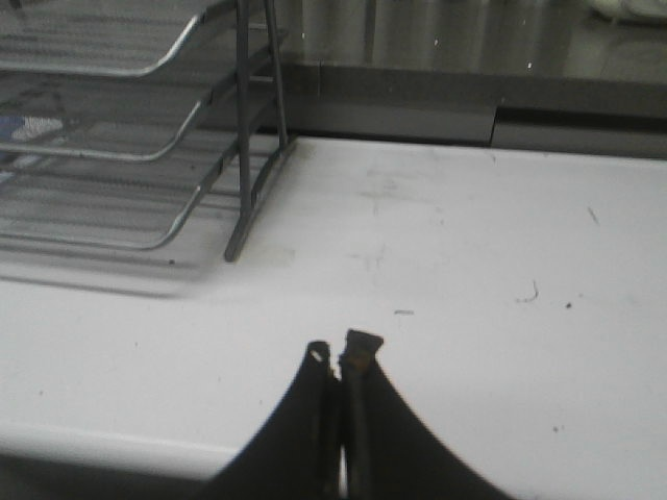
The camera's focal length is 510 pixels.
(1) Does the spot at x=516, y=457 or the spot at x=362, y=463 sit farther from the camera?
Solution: That would be the spot at x=516, y=457.
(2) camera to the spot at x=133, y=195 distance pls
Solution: Around 53 centimetres.
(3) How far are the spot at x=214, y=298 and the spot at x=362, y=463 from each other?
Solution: Estimated: 34 centimetres.
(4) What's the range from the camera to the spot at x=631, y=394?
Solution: Maybe 33 centimetres.
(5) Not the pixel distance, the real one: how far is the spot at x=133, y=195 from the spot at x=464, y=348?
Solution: 36 centimetres or so.
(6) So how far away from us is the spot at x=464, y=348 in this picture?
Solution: Around 36 centimetres.
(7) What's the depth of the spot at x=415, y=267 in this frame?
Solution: Its depth is about 44 centimetres.
